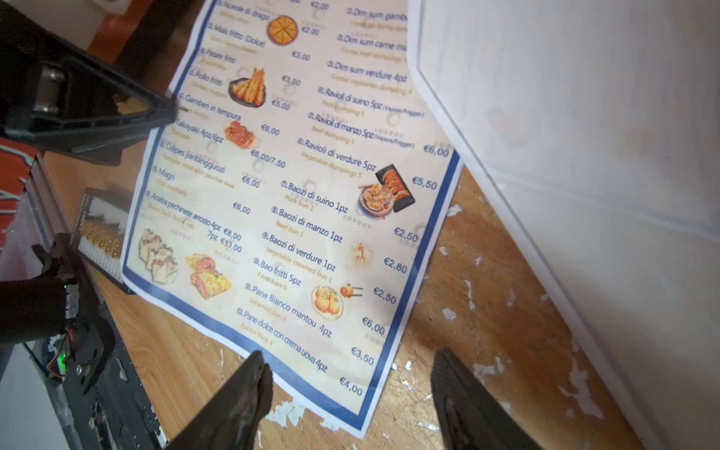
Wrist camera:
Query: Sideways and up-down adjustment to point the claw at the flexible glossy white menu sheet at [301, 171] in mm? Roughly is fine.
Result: 37 millimetres to the left and 38 millimetres up.
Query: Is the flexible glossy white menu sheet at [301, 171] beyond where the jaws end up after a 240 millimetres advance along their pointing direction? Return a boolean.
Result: False
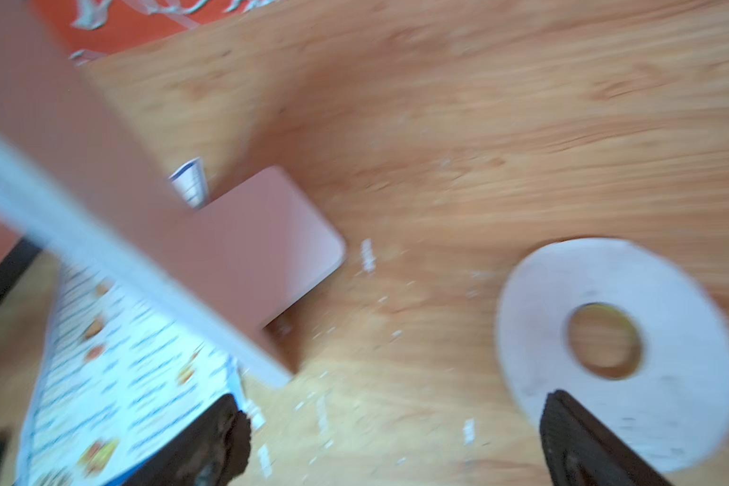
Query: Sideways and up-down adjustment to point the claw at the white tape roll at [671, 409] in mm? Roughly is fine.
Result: 151 millimetres to the right and 73 millimetres down.
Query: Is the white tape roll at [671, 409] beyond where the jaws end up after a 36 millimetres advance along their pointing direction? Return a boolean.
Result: True
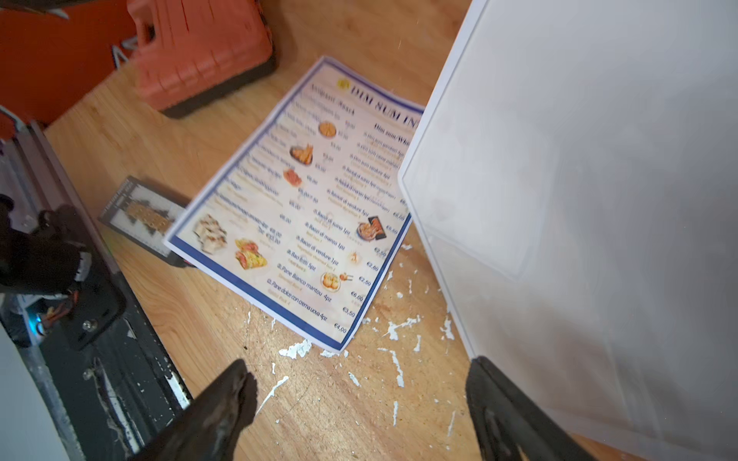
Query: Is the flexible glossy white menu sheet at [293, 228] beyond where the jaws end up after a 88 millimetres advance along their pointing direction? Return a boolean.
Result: True
